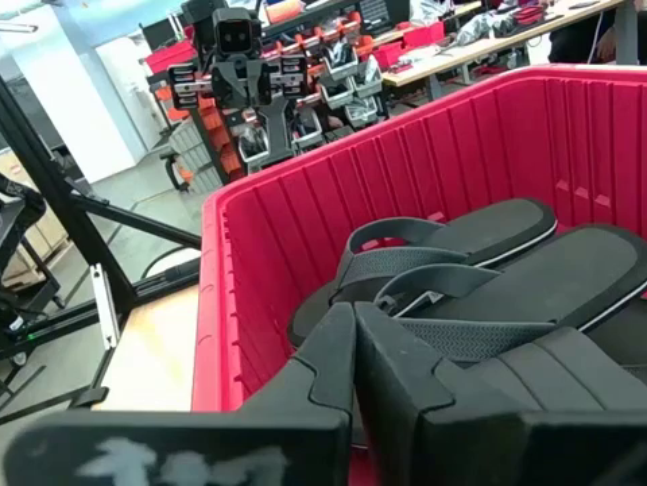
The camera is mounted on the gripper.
The distance between the lens and point <599, 213> is 20.2 inches.
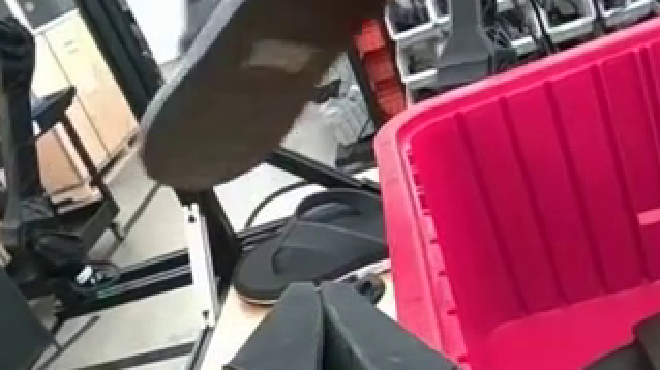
The distance between the lens and point <613, 96> is 19.7 inches.
